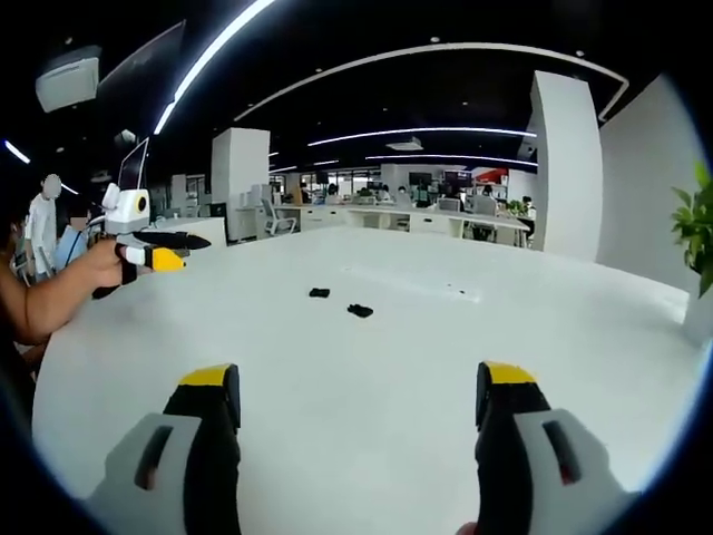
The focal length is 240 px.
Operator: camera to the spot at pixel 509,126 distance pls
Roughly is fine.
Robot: About 321 centimetres from the camera.
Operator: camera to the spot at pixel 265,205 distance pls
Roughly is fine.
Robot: About 340 centimetres from the camera.
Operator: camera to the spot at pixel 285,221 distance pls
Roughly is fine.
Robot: About 326 centimetres from the camera.
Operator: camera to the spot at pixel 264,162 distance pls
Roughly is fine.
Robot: About 453 centimetres from the camera.
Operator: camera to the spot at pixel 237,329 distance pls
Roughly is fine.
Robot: About 25 centimetres from the camera.
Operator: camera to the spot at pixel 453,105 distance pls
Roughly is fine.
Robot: About 298 centimetres from the camera.
